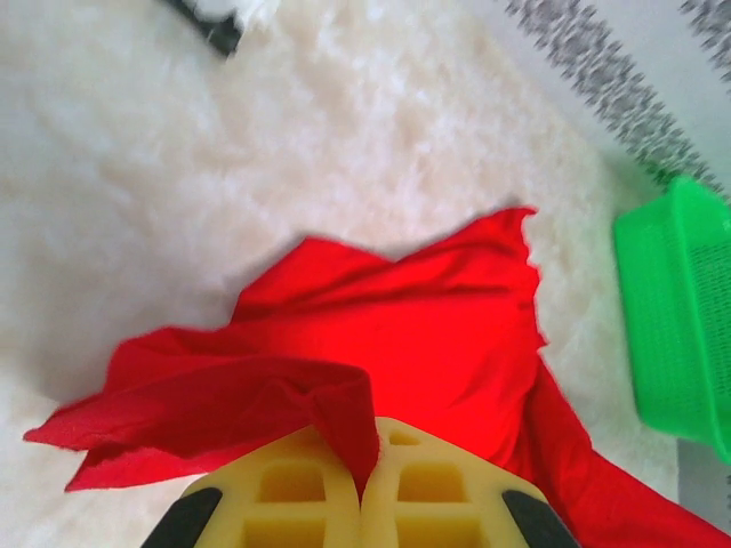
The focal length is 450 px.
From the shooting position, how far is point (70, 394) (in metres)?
0.236

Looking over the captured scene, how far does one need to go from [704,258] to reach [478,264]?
22.60 inches

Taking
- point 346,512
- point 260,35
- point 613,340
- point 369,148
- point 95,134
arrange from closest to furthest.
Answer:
point 346,512, point 95,134, point 260,35, point 369,148, point 613,340

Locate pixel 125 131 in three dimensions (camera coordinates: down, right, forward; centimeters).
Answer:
(-9.0, -14.4, 27.6)

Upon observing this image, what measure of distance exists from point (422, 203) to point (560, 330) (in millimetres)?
247

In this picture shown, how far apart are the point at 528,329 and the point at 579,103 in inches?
14.59

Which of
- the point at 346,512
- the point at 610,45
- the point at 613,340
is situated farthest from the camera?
the point at 613,340

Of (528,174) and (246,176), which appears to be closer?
(246,176)

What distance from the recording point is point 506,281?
1.373ft

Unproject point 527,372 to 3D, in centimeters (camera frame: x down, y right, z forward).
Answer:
(8.6, 15.4, 40.8)

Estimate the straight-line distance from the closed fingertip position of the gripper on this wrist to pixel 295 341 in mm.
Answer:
195

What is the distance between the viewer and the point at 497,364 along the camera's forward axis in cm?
39.1

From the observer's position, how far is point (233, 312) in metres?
0.297

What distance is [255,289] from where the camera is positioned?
0.299 meters

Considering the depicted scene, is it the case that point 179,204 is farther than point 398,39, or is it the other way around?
point 398,39

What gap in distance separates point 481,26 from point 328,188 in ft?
1.124

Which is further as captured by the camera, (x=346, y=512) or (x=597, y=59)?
(x=597, y=59)

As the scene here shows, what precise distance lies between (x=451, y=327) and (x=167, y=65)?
0.284m

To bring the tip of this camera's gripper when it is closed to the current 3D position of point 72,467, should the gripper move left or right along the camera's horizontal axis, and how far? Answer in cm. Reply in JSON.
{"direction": "left", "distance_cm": 14.9}

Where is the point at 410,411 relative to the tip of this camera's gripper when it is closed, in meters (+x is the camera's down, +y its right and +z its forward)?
(0.063, 0.038, 0.234)

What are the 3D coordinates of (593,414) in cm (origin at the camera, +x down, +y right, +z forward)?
(16.8, 28.8, 54.5)

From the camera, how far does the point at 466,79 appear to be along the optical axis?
1.658 ft

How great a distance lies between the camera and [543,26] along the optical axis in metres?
0.526

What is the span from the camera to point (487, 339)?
1.287ft

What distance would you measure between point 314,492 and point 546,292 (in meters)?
0.510

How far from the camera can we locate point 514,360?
0.404 metres

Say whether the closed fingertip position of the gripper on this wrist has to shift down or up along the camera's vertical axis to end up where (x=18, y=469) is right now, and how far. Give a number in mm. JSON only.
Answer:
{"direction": "down", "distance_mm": 60}
